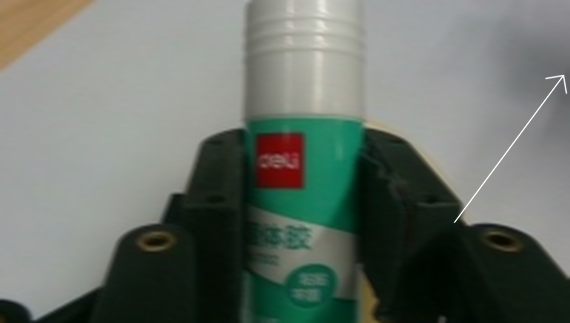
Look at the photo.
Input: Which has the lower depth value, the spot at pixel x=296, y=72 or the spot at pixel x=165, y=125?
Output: the spot at pixel x=296, y=72
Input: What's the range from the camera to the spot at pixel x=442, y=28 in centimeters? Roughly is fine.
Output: 35 centimetres
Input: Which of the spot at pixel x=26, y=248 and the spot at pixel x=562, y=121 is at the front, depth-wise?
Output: the spot at pixel x=26, y=248
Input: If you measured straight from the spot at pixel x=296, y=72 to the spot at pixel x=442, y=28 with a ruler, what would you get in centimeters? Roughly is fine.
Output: 31 centimetres
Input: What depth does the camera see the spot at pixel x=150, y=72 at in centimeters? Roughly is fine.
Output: 31 centimetres
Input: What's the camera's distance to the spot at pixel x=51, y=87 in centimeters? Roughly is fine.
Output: 30 centimetres
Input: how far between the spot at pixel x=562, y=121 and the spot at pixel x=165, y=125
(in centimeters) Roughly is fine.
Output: 26 centimetres
